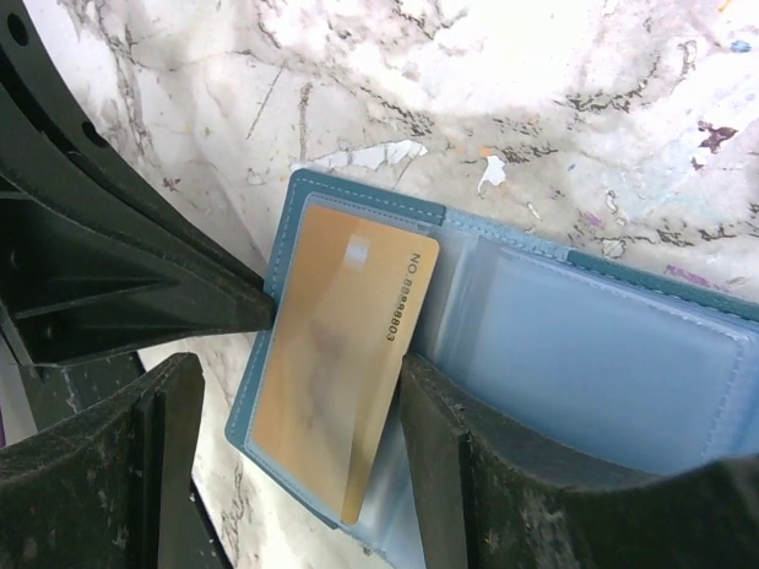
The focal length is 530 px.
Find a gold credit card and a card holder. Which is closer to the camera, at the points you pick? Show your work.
Gold credit card: at (364, 263), depth ≈ 15.5 cm
Card holder: at (668, 374), depth ≈ 10.8 cm
Comparison: 10.8 < 15.5
Closer to the camera: card holder
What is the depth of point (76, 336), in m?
0.177
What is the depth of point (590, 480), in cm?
6.1
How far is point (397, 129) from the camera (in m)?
0.158
